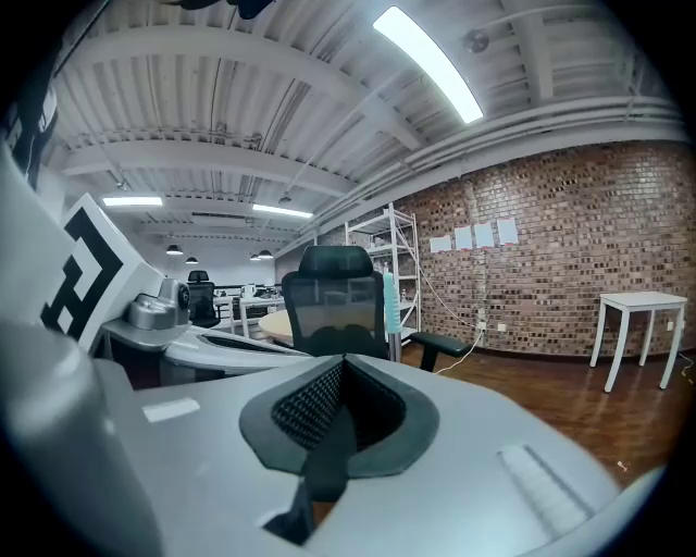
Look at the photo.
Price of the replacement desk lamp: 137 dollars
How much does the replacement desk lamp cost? The replacement desk lamp costs 137 dollars.
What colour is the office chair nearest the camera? The nearest office chair is black.
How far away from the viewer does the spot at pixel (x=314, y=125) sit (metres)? about 1.68 m
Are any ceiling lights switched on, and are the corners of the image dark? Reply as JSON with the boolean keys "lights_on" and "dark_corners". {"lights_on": true, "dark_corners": true}
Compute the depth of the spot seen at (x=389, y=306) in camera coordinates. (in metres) about 0.26 m
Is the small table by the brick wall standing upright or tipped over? The small table is standing upright.
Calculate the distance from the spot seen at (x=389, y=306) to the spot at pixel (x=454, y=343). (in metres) about 0.40 m
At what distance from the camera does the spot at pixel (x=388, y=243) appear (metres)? about 2.87 m
